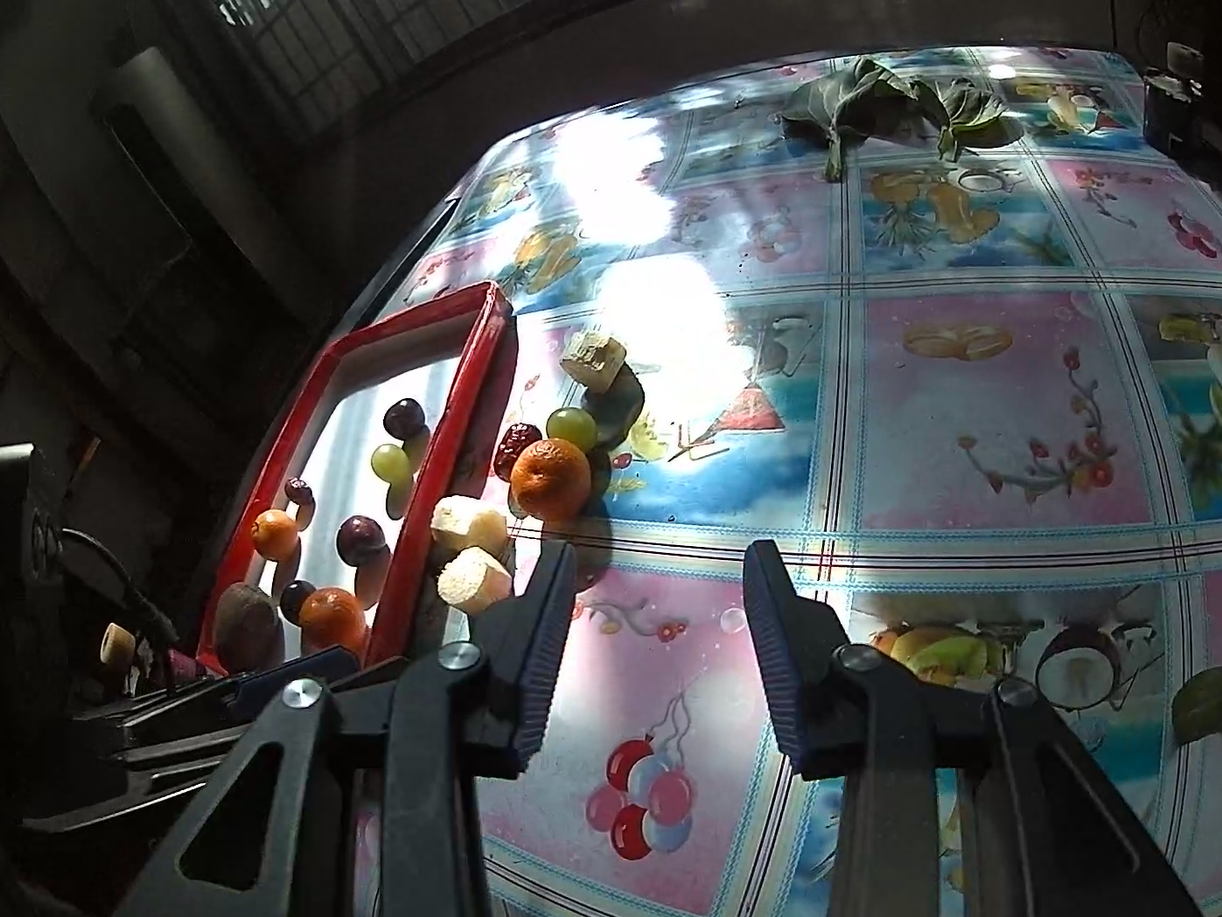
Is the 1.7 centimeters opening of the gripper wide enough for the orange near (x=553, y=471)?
No.

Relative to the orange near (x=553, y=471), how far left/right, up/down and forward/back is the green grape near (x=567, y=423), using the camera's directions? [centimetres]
Right 0.1 centimeters; up 2.0 centimeters; forward 2.8 centimeters.

